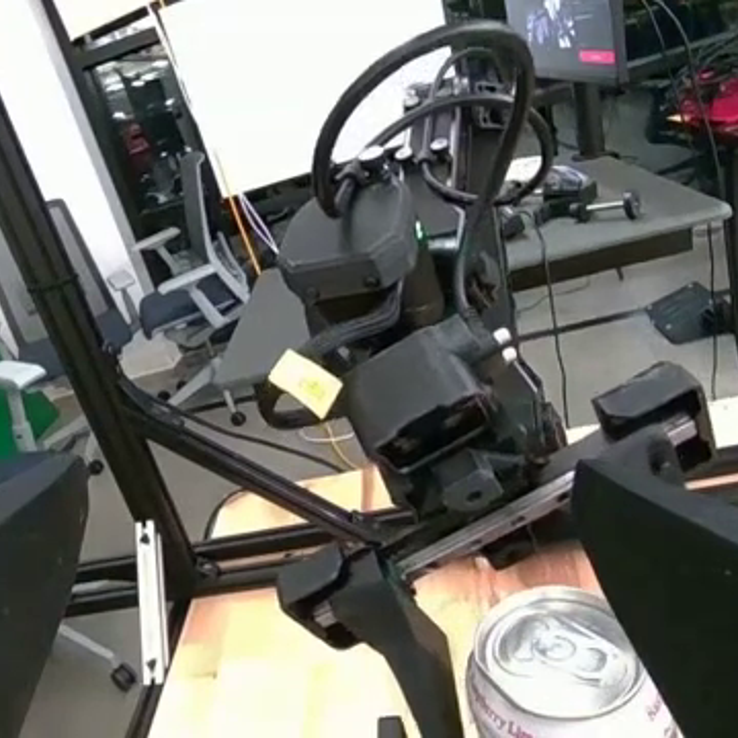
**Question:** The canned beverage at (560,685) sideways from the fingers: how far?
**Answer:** It comes to 81 mm right.

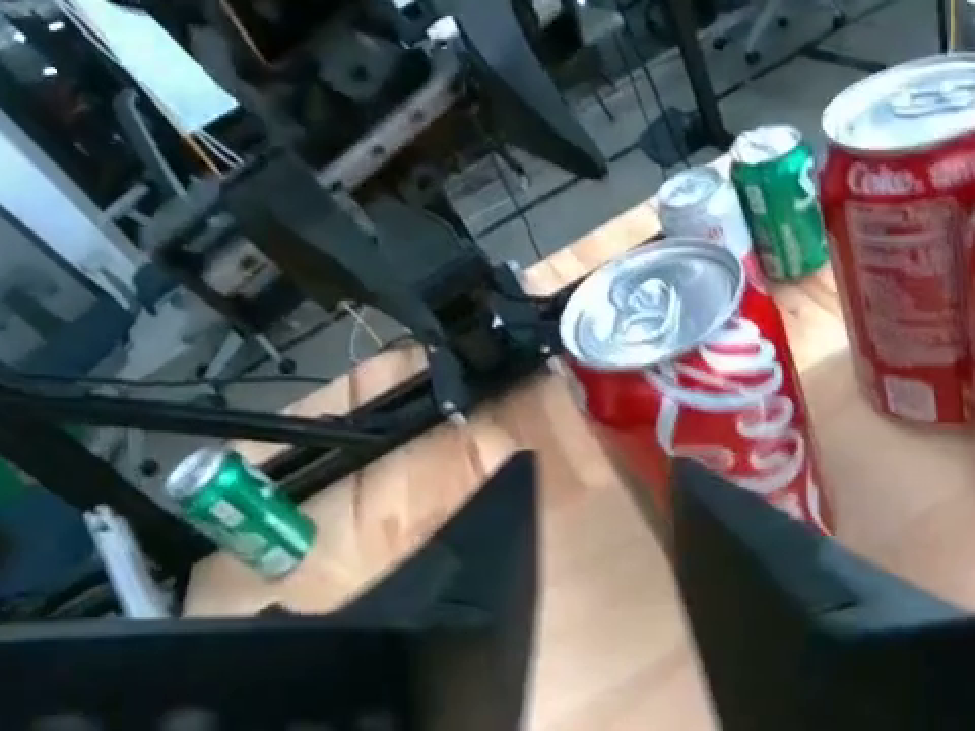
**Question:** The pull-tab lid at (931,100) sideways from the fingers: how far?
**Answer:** It comes to 102 mm right.

